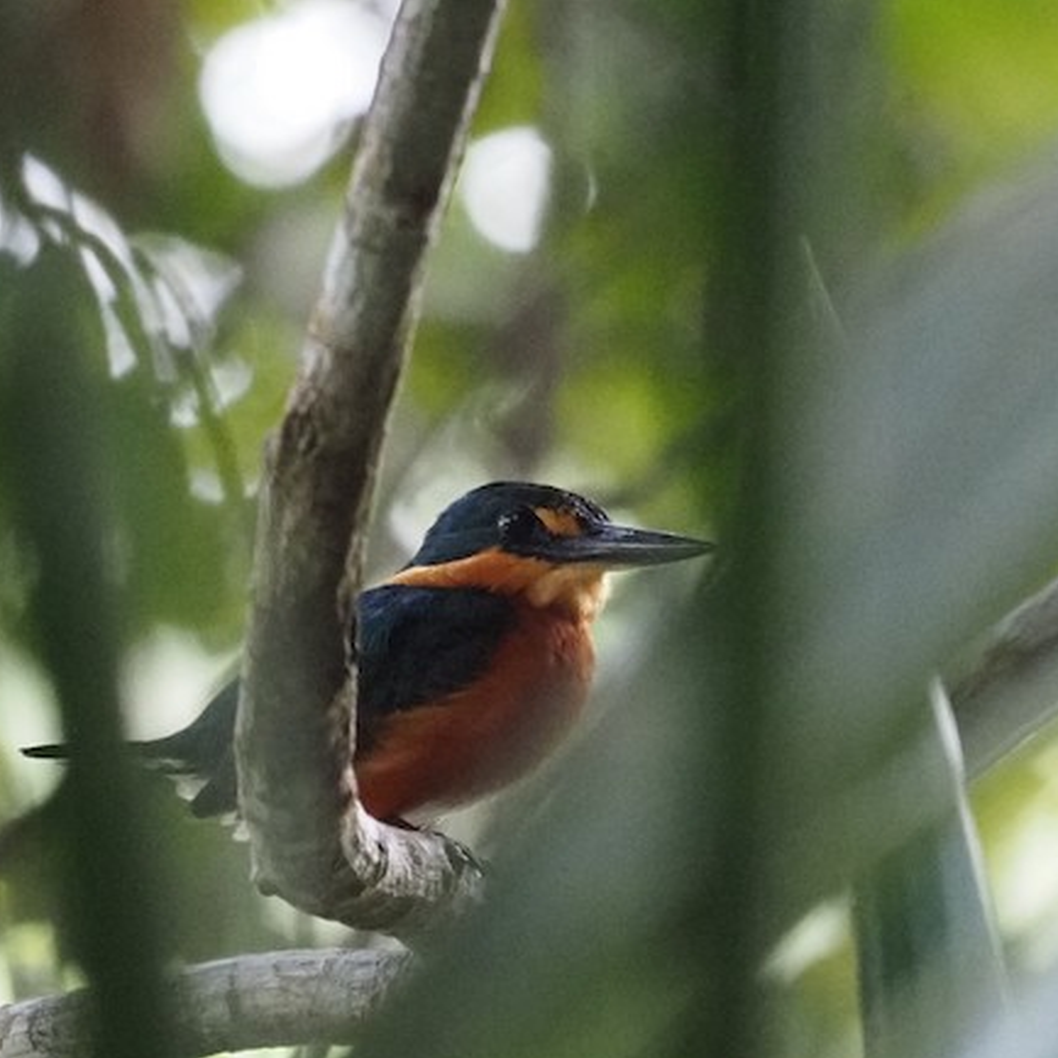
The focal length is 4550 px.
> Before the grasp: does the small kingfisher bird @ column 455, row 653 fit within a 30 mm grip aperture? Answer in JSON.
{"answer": false}
